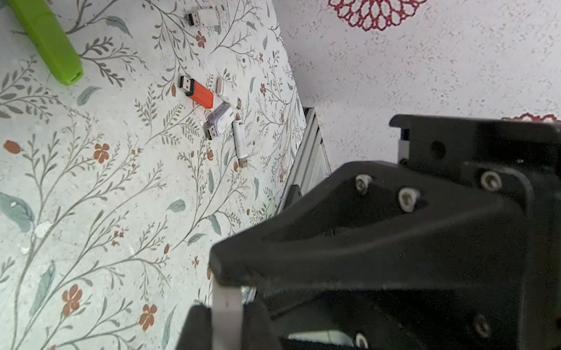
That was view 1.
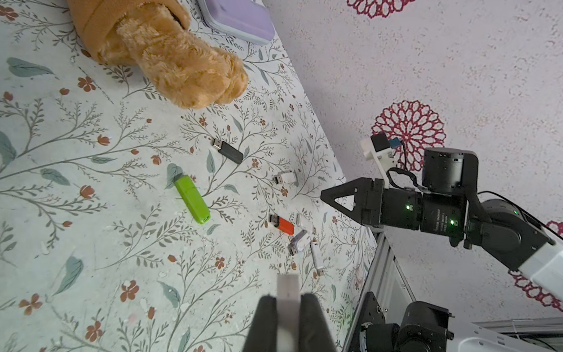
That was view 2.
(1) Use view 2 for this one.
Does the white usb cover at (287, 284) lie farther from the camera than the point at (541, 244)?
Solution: No
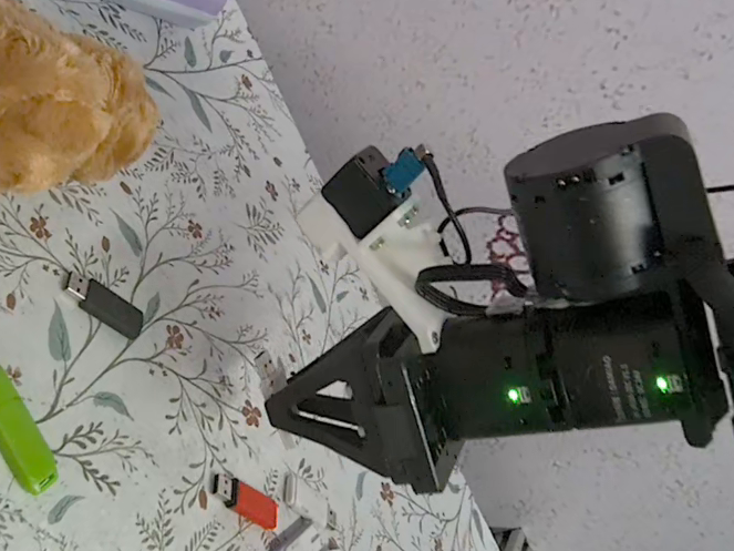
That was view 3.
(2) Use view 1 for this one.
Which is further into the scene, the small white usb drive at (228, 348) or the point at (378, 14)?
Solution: The point at (378, 14)
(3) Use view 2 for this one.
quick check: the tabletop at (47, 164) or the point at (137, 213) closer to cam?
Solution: The tabletop at (47, 164)
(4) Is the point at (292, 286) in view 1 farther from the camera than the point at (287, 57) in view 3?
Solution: No
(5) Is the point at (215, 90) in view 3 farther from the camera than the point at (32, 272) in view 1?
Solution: Yes
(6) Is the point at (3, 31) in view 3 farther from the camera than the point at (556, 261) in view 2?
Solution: No
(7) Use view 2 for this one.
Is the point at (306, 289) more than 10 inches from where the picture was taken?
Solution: Yes
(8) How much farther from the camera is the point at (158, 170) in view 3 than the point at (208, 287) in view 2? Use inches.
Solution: 7.0 inches
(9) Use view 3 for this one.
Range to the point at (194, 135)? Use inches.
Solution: About 22.5 inches
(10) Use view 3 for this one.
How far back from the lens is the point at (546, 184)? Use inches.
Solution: About 12.3 inches
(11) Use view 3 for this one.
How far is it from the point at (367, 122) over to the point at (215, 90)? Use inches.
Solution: About 7.9 inches
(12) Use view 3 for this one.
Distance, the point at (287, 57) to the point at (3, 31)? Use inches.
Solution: About 21.6 inches
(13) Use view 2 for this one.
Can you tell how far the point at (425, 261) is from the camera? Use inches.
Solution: About 30.4 inches
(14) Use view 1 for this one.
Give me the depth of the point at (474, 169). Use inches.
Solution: About 4.6 inches
